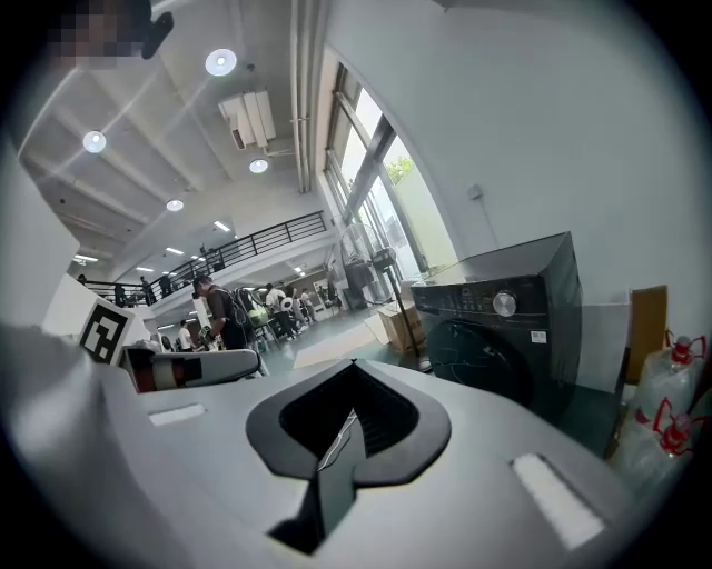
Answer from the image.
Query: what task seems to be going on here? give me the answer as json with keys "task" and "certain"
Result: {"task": "not clear, the gripper doesn't seem to be handling any object, with a work hall in view", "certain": false}
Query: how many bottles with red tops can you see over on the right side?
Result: there are two clear bottles with red tops on the right.
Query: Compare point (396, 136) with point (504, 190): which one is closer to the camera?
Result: Point (504, 190)
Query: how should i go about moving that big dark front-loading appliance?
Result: keep its door shut, make sure it's unplugged and drained, and get a second person or a dolly to move it upright.
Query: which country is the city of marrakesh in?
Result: marrakesh is in morocco.
